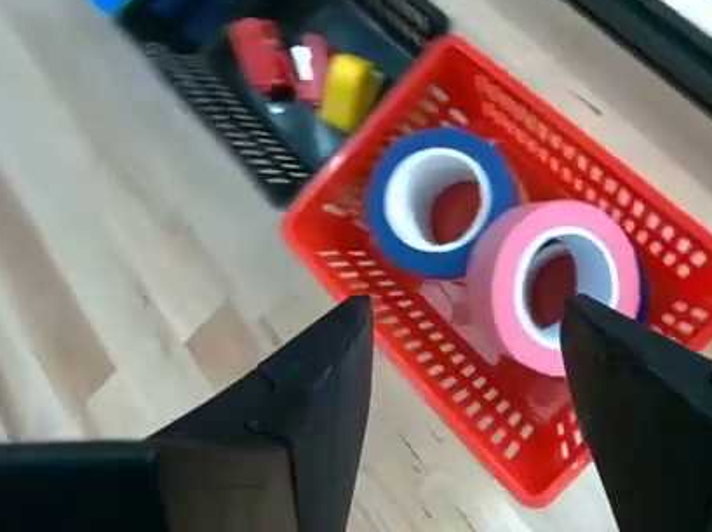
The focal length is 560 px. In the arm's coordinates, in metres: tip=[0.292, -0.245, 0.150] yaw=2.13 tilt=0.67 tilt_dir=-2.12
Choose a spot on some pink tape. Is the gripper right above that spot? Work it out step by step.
Pink tape: pixel (559, 280)
Going straight down, the gripper lands at: (538, 330)
Offset right in the image ≈ 0.005 m
Offset up in the image ≈ 0.021 m
Image right, in the arm's axes = (cos(yaw), sin(yaw)) = (cos(2.13), sin(2.13)) = (-0.531, 0.848)
Image up, in the arm's axes = (-sin(yaw), cos(yaw)) = (-0.848, -0.531)
Move = offset right · image right + offset up · image up = 0.005 · (-0.531, 0.848) + 0.021 · (-0.848, -0.531) = (-0.020, -0.007) m
Goal = tip + move = (0.292, -0.245) + (-0.020, -0.007) = (0.272, -0.252) m
Distance to move = √((-0.020)² + (-0.007)²) = 0.021 m
Lined up (within 0.02 m)? 0.021 ≥ 0.02, so no
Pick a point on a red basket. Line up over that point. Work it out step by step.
Red basket: pixel (672, 263)
Going straight down, the gripper lands at: (538, 330)
Offset right in the image ≈ 0.049 m
Offset up in the image ≈ 0.028 m
Image right, in the arm's axes = (cos(yaw), sin(yaw)) = (cos(2.13), sin(2.13)) = (-0.531, 0.848)
Image up, in the arm's axes = (-sin(yaw), cos(yaw)) = (-0.848, -0.531)
Move = offset right · image right + offset up · image up = 0.049 · (-0.531, 0.848) + 0.028 · (-0.848, -0.531) = (-0.050, 0.027) m
Goal = tip + move = (0.292, -0.245) + (-0.050, 0.027) = (0.242, -0.218) m
Distance to move = √((-0.050)² + 0.027²) = 0.057 m
Already lined up (within 0.02 m)? 0.057 ≥ 0.02, so no
